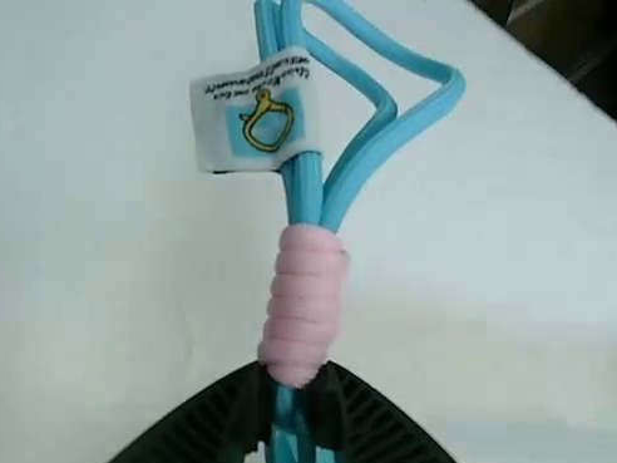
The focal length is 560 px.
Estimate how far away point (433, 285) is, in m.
0.316
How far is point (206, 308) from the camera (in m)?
0.306
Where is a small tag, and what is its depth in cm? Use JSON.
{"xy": [253, 118], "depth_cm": 13.8}
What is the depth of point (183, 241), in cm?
32.0
